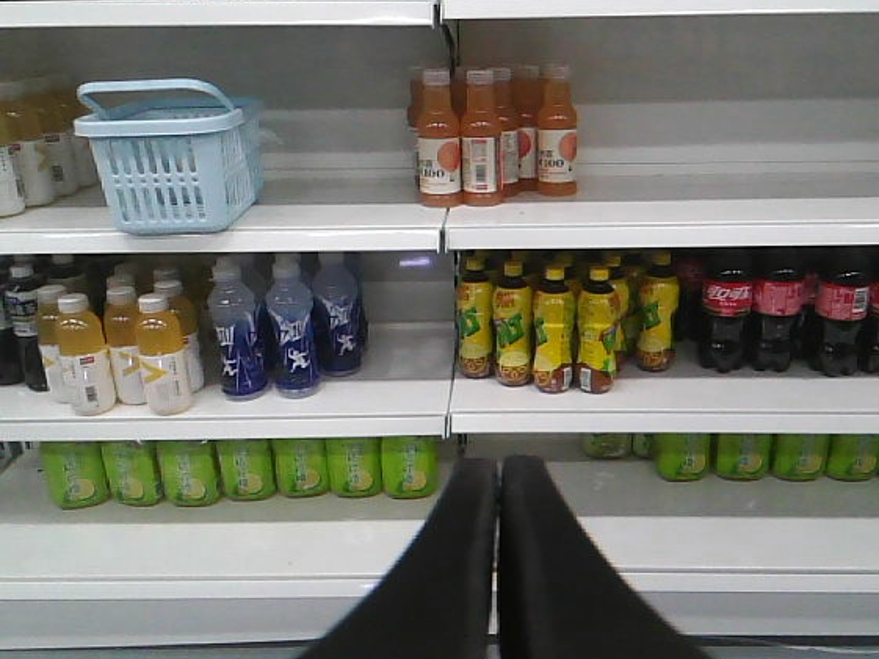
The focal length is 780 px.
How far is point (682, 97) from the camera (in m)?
1.206
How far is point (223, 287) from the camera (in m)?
1.197
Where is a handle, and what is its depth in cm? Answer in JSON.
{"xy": [162, 85], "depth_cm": 97.6}
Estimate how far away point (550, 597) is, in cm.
7.9
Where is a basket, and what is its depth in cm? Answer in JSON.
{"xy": [179, 160], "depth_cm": 101.1}
